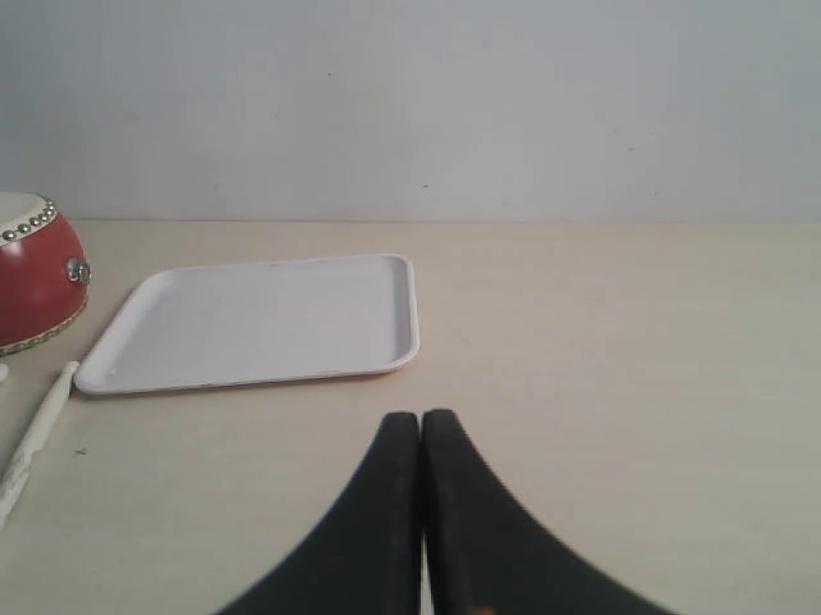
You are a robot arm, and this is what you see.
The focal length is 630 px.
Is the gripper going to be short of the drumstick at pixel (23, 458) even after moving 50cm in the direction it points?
no
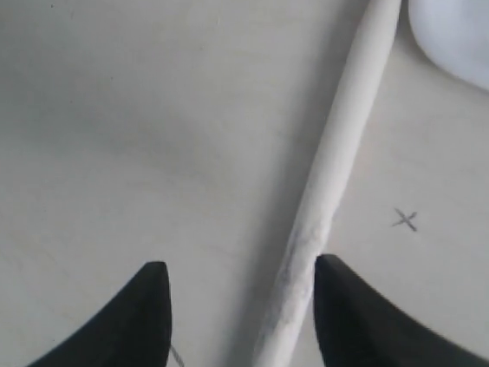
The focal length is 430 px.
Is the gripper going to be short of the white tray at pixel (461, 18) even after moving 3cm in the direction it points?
yes
